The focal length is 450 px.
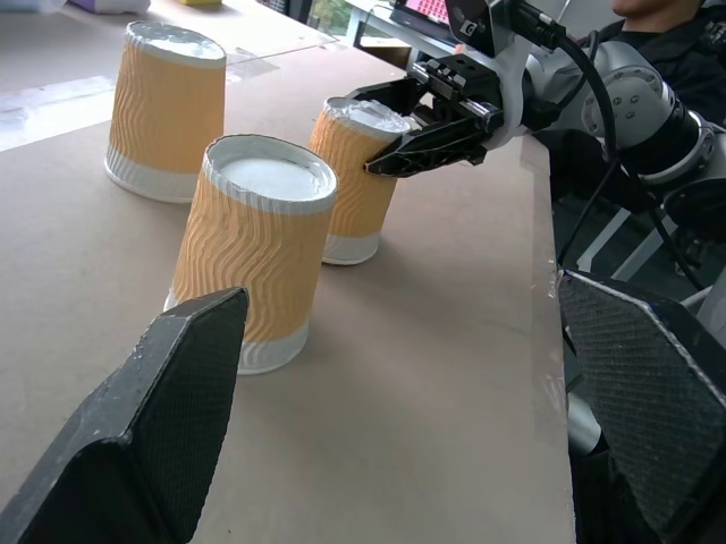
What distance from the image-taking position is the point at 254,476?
161 millimetres

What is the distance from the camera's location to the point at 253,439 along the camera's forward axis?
172 mm

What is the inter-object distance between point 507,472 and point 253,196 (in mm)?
162

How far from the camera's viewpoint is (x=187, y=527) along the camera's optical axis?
68 mm

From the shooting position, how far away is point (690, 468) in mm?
62

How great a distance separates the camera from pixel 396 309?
26.5 cm

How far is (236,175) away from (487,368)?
0.556 ft

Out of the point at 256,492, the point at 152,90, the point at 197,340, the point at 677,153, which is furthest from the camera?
the point at 677,153

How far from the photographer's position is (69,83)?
1.117 feet

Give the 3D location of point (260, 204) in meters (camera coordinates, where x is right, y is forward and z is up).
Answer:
(-0.036, 0.159, 0.024)

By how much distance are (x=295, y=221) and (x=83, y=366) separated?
0.101m

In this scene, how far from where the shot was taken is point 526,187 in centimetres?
50.1

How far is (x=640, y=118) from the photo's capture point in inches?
12.39

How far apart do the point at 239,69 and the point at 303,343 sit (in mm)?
384

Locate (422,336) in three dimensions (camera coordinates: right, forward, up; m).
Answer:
(0.034, 0.255, -0.036)

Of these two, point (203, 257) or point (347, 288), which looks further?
point (347, 288)

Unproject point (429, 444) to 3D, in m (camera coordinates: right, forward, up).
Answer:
(0.030, 0.199, -0.076)

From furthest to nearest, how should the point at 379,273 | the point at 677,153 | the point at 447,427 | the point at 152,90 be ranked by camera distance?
the point at 677,153, the point at 379,273, the point at 152,90, the point at 447,427

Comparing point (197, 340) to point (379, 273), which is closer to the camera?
point (197, 340)

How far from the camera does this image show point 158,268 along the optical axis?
0.227 m

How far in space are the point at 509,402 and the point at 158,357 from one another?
21.0 centimetres

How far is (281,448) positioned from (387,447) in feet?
0.149

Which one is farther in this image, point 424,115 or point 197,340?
point 424,115
